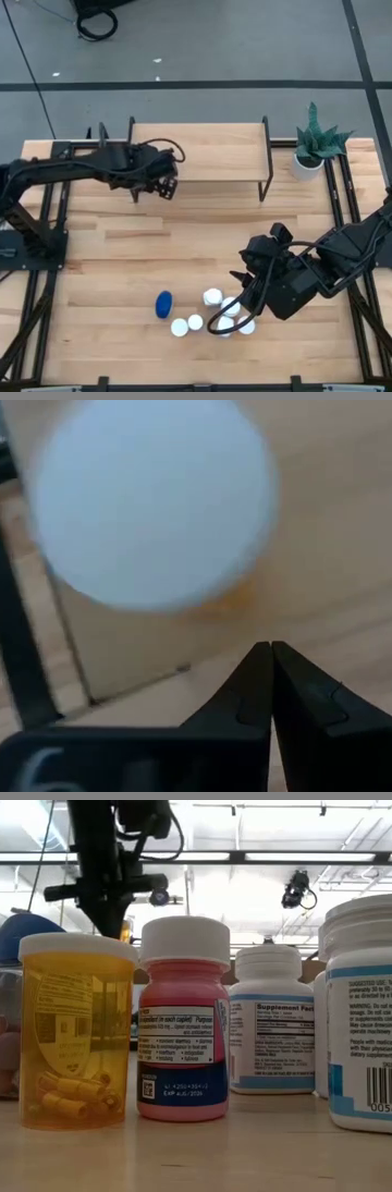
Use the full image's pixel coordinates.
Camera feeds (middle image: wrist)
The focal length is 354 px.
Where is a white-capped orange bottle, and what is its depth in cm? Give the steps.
Location: (152, 503)
Edge pixels: (29, 505), (276, 505)
Size in the image = 276 - 29 = 247 px
Physical size ~ 4.3 cm
Distance from the camera = focal length * physical size / size in the image = 354 * 4.3 / 247 = 6.2 cm
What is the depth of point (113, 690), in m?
0.125
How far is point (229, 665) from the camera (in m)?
0.269
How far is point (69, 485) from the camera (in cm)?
6.1
